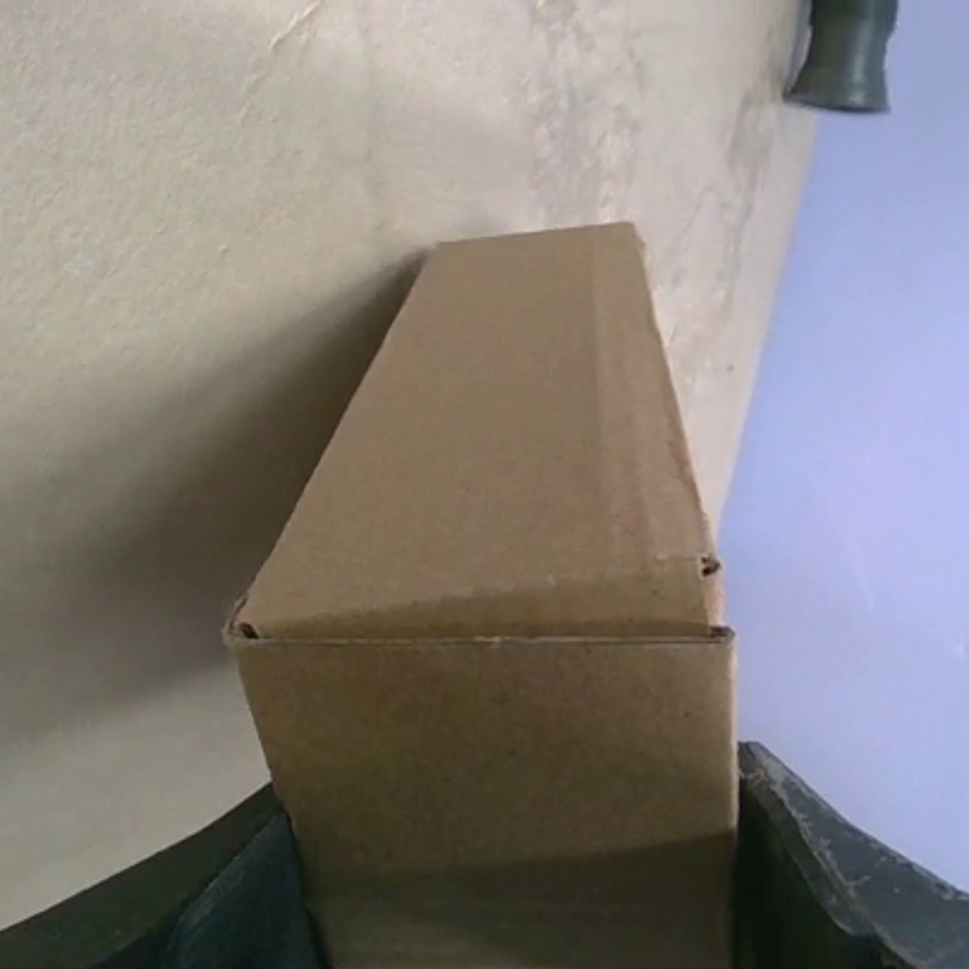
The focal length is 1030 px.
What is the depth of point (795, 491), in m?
0.71
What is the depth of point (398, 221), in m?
0.24
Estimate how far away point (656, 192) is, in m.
0.40
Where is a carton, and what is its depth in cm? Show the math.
Location: (482, 640)
Endpoints: (259, 730), (730, 679)
Size in pixels = sqrt((730 - 259)^2 + (730 - 679)^2) = 474 px
Real size: about 4.8 cm
Depth = focal length * real size / size in pixels = 1030 * 4.8 / 474 = 10.4 cm
